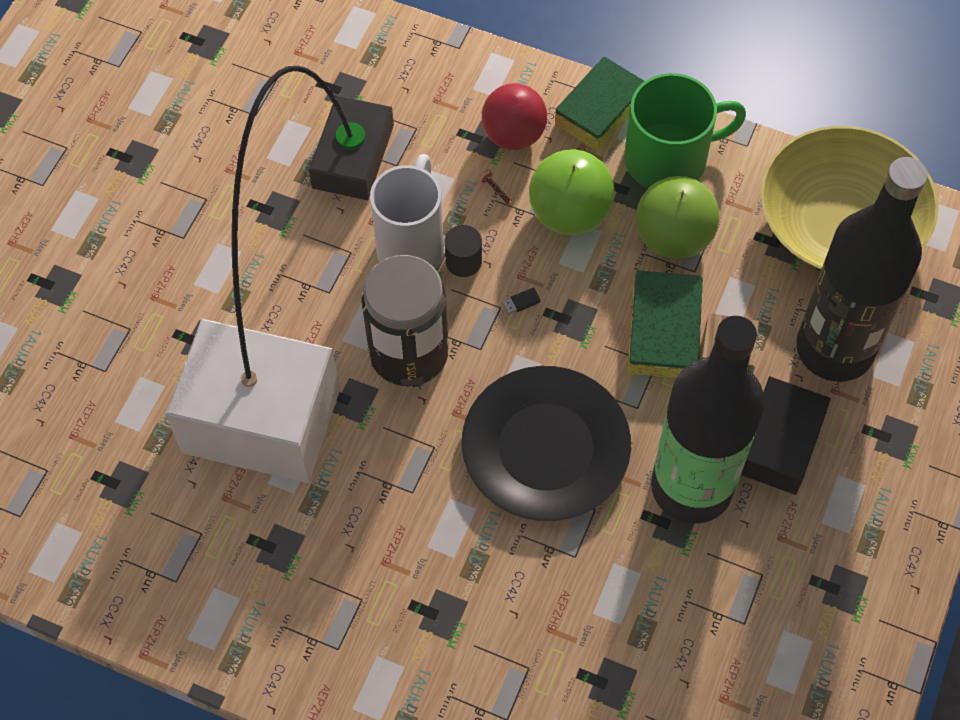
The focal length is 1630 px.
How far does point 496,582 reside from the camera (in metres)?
1.454

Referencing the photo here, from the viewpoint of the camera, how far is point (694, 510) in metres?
1.449

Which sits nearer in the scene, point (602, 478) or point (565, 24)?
point (602, 478)

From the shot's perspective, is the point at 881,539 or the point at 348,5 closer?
the point at 881,539

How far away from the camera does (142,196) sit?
1.639 m

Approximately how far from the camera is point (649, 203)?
5.111 feet

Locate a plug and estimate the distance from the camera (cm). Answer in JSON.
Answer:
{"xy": [521, 301], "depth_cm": 157.2}

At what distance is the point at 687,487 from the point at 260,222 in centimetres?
51.7

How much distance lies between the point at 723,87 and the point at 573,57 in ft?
0.794

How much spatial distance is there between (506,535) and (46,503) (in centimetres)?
42.2

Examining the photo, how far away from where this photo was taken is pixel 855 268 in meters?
1.374

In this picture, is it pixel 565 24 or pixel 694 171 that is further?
pixel 565 24

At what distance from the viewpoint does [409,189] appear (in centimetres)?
156.5

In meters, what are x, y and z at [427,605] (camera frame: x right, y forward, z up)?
(-0.047, 1.445, -0.218)

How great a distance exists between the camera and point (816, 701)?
55.28 inches

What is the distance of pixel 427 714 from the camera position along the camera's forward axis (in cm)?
140.1

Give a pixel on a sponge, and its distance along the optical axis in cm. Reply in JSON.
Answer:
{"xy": [598, 103], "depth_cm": 165.4}

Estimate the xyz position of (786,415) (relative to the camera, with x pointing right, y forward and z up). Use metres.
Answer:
(0.280, 1.487, -0.051)

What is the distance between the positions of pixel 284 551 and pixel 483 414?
8.75 inches
